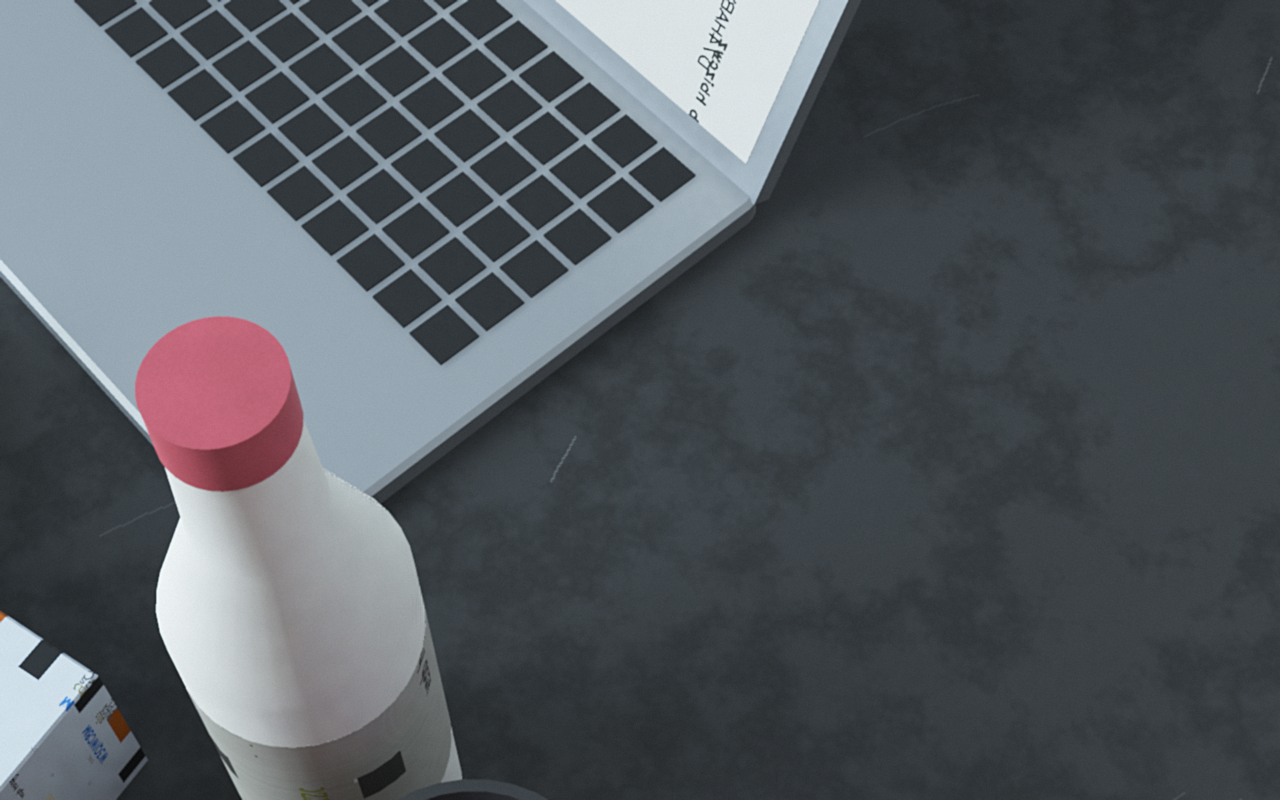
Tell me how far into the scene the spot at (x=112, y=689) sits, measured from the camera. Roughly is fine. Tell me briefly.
I'd estimate 61 cm.
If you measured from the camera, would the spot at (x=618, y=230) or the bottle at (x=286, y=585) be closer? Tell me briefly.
The bottle at (x=286, y=585) is nearer the lens.
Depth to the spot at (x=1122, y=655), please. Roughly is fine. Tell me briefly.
It's 61 cm away.
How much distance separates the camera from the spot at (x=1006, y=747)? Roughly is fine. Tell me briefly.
It's about 60 cm away.
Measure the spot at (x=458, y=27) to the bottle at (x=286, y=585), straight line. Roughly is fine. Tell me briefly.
roughly 34 cm
